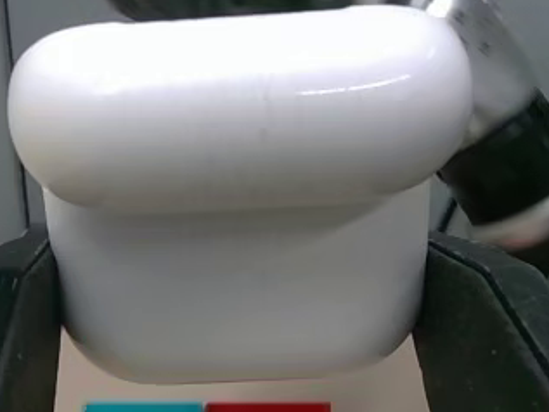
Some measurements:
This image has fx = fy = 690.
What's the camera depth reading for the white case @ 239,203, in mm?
78
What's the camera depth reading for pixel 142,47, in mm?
75
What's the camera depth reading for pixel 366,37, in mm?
77
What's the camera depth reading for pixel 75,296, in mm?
88
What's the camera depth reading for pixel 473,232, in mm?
322
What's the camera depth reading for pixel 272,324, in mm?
90
